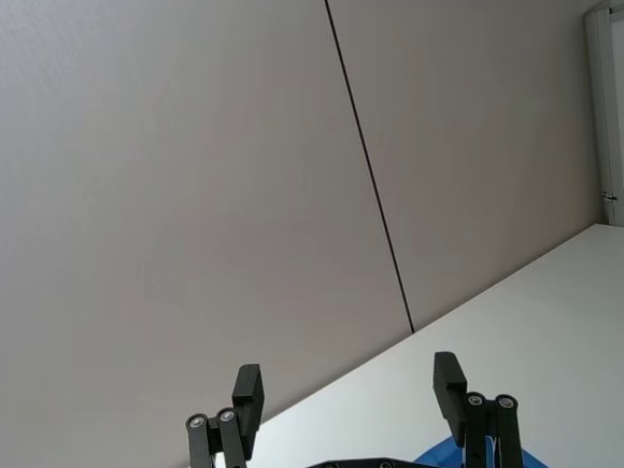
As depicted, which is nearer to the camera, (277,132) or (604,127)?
(277,132)

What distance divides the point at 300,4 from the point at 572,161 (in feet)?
1.707

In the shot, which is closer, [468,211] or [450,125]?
[450,125]

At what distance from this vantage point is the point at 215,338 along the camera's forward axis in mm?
491

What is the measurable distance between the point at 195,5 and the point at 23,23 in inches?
5.99

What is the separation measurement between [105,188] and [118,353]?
172 millimetres

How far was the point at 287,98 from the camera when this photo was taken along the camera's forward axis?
0.483 meters

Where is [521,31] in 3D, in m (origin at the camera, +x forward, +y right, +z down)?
(0.600, 0.306, -0.296)

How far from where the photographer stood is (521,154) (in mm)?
641

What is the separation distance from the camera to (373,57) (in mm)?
517

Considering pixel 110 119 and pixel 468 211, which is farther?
pixel 468 211

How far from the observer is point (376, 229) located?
55.8 cm

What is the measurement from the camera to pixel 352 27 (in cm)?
50.0

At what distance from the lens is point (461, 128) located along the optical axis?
1.925 ft

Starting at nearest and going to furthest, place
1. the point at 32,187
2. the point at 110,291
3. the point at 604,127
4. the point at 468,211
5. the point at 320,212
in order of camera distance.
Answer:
the point at 32,187, the point at 110,291, the point at 320,212, the point at 468,211, the point at 604,127

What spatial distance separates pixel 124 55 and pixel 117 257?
19.8cm

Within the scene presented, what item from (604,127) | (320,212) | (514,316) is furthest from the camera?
(604,127)

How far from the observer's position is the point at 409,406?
47.4 centimetres

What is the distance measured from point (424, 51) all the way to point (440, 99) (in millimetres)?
67

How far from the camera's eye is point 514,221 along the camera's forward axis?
66.0cm

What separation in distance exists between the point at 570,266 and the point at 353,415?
41.7cm

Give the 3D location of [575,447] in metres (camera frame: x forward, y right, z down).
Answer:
(0.368, 0.234, 0.190)

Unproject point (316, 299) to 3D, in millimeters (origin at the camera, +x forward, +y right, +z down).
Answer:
(538, 7, 83)
